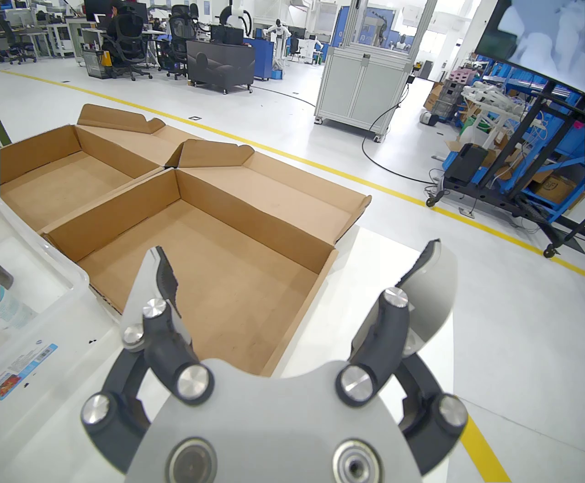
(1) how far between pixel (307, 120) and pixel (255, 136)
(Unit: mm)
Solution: 1043 mm
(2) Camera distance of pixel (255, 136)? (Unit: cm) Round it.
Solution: 225 cm
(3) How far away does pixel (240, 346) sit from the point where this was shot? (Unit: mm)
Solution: 268 mm
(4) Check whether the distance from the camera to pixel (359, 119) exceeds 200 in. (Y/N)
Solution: N
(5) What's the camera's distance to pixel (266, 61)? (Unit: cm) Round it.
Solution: 429 cm
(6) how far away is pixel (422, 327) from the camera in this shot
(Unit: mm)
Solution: 84 mm
